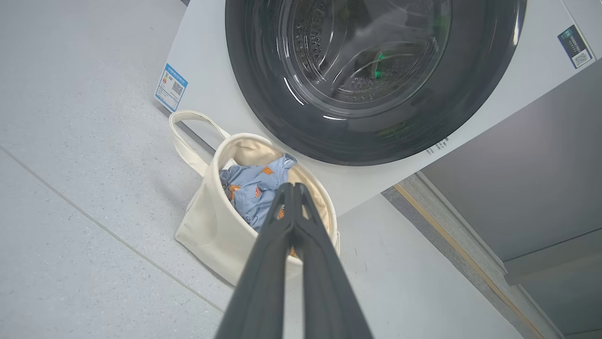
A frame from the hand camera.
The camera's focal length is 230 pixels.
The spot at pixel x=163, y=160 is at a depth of 569 mm.
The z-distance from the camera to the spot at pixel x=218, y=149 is 417 mm.
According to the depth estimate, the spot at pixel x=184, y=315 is 422 mm from the camera.
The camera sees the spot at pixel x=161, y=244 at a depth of 461 mm.
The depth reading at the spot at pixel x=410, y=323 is 860 mm.
